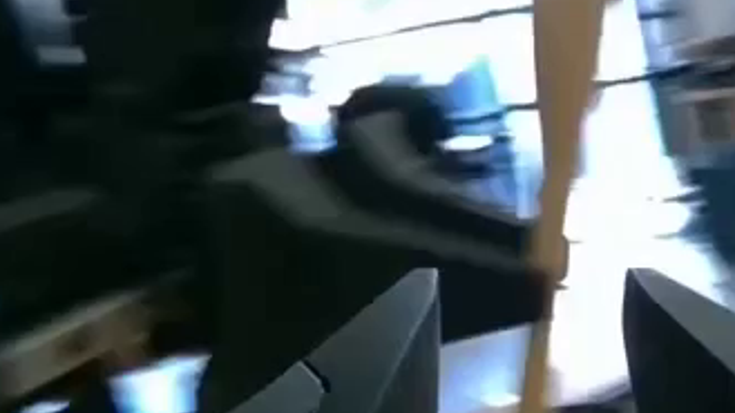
[request] Say the depth of the surface at 684,362. I need it in millimeters. Tell me briefly.
[reply] About 80 mm.
[request] How far from the camera would you say the surface at 262,369 is? I need it in millimeters. Tell me briefly.
[reply] I'd say 171 mm.
[request] Quick one: how much further out is the surface at 459,41 than the surface at 733,300? I need it in millimeters. Tell me briefly.
[reply] Estimated 1610 mm.
[request] Camera-to-surface at 678,333 range? I need it in millimeters. Tell me briefly.
[reply] The depth is 82 mm.
